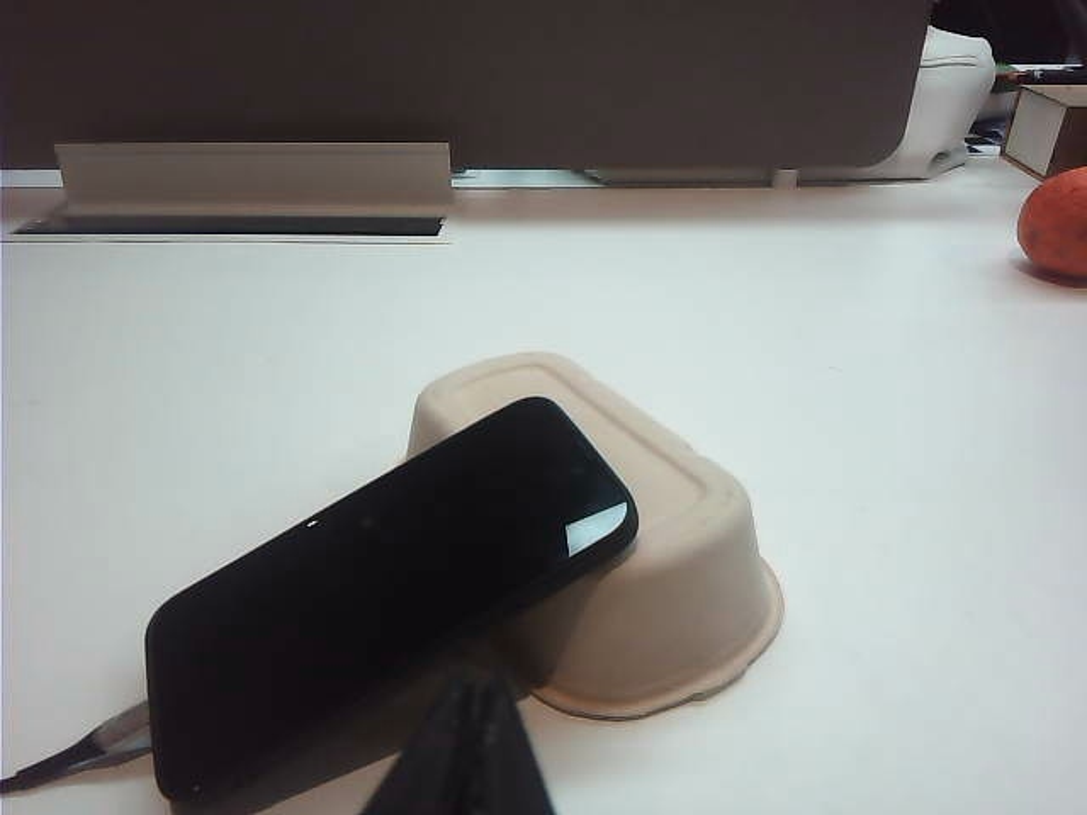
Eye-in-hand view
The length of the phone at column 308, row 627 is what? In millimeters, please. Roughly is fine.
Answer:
162 millimetres.
